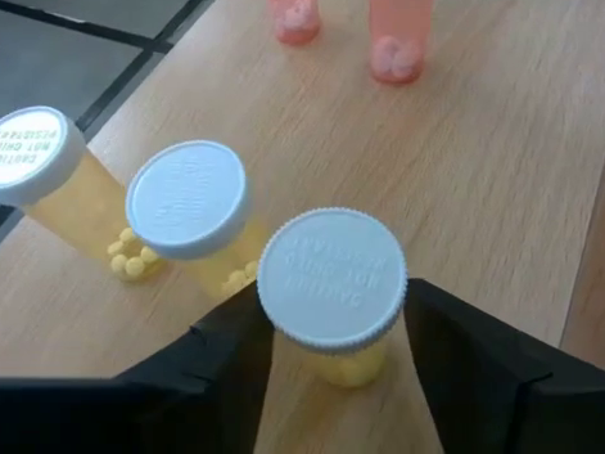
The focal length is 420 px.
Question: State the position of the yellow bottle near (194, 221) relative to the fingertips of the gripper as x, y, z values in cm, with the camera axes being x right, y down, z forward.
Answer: [-3.2, -2.0, -3.0]

